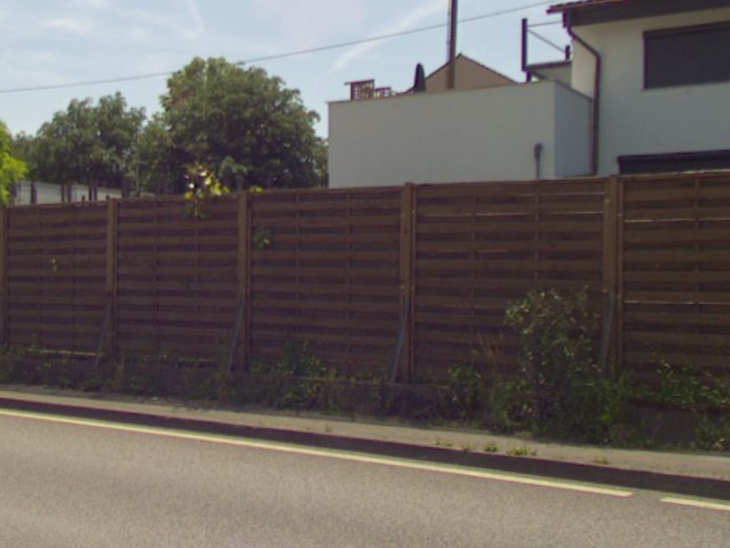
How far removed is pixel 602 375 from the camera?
9400 mm

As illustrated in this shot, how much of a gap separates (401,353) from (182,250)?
289cm

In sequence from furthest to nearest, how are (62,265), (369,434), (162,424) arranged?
(62,265), (162,424), (369,434)

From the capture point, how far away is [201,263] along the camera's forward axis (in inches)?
464

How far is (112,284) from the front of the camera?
1238cm

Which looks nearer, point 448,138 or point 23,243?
point 23,243

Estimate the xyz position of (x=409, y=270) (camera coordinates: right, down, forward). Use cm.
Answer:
(38, -4, 1059)

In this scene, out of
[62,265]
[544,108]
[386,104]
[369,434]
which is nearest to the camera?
[369,434]

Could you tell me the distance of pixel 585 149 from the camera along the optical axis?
23958 millimetres

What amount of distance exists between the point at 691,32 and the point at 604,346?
15.5 m

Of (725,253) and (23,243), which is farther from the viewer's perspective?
(23,243)

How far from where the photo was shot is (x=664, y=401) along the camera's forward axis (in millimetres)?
9252

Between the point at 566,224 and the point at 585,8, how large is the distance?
14.8 meters

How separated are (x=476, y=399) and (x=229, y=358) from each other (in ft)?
8.82

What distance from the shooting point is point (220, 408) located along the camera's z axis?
10707 millimetres

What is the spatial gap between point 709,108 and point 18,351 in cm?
1539

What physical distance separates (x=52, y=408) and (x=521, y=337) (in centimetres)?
458

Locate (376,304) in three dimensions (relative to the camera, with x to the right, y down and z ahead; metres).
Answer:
(0.07, 0.29, 10.81)

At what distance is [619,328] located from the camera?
31.6 ft

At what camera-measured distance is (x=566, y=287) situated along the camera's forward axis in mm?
9883

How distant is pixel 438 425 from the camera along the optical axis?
970cm

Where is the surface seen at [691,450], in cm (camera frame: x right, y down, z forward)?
(232, 125, 870)
